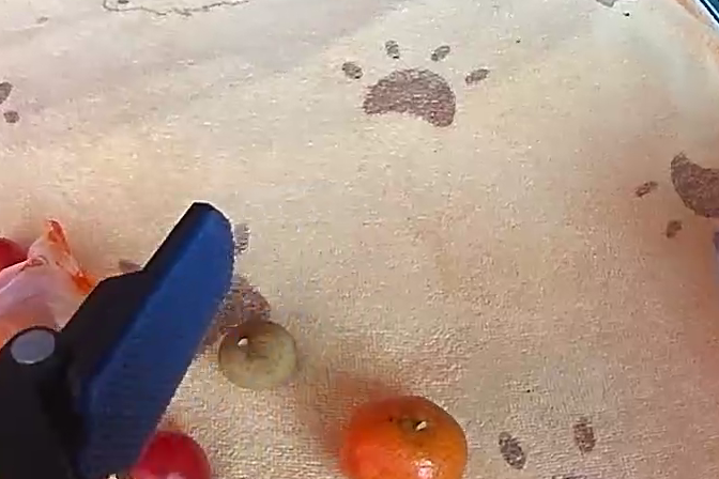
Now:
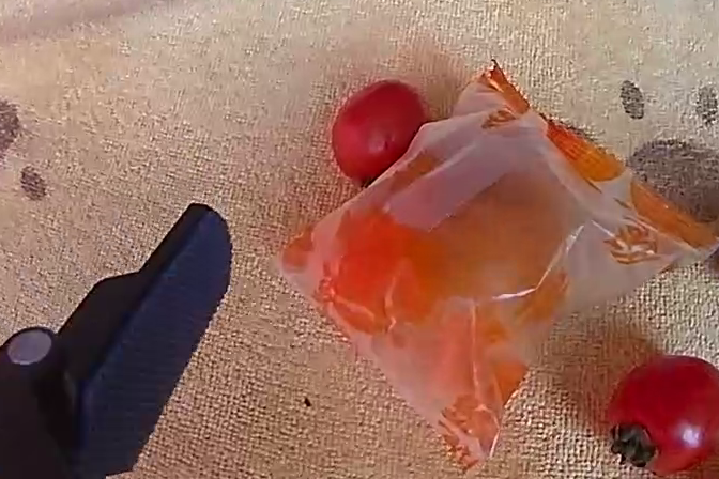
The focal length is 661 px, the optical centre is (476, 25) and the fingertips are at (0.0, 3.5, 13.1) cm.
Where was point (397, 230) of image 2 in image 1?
out of view
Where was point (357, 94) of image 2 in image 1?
out of view
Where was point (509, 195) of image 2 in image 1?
[19, 314]
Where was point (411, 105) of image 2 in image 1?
[6, 255]
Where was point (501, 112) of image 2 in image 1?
[35, 260]
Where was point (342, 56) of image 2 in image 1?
out of view
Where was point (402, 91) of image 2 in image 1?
[5, 245]
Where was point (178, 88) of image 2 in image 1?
out of view
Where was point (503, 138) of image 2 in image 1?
[27, 277]
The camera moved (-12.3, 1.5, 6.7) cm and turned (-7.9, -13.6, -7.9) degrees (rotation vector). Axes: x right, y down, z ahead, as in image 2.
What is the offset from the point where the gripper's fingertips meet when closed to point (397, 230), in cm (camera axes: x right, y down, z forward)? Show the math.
Same point in image 1: out of view, so can't triangulate
Depth by eye ≈ 13.1 cm
Right of the camera = (x − centre x) × depth / focal length = (397 − 476) × 13.1 / 661 = -1.6 cm
Down from the camera = (y − centre y) × depth / focal length = (230 − 25) × 13.1 / 661 = 4.1 cm
Offset = (right, down, depth) − fingertips = (-1.6, 4.1, 13.1) − (0.0, 3.5, 13.1) = (-1.6, 0.6, 0.0) cm
Would the fingertips close on that exact spot? yes
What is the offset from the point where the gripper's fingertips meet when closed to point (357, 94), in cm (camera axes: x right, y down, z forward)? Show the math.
Same point in image 1: out of view, so can't triangulate
Depth by eye ≈ 18.3 cm
Right of the camera = (x − centre x) × depth / focal length = (357 − 476) × 18.3 / 661 = -3.3 cm
Down from the camera = (y − centre y) × depth / focal length = (94 − 25) × 18.3 / 661 = 1.9 cm
Offset = (right, down, depth) − fingertips = (-3.3, 1.9, 18.3) − (0.0, 3.5, 13.1) = (-3.3, -1.6, 5.2) cm
Would the fingertips close on that exact spot? no
